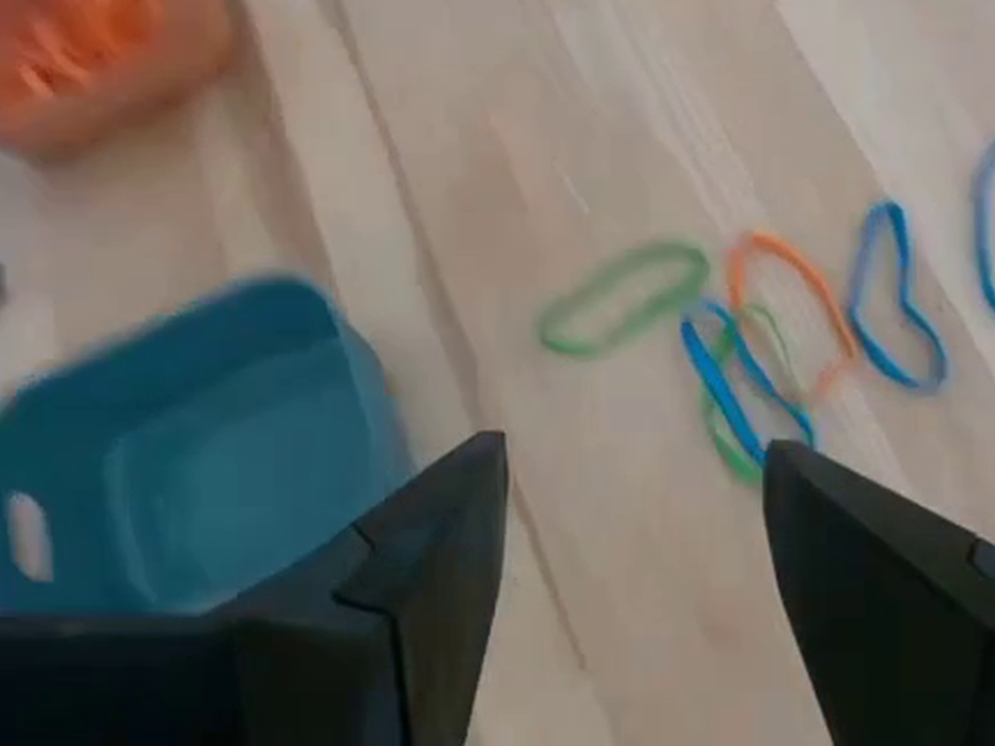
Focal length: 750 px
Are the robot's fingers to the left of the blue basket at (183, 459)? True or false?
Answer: false
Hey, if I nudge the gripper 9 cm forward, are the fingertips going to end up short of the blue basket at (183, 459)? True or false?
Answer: true
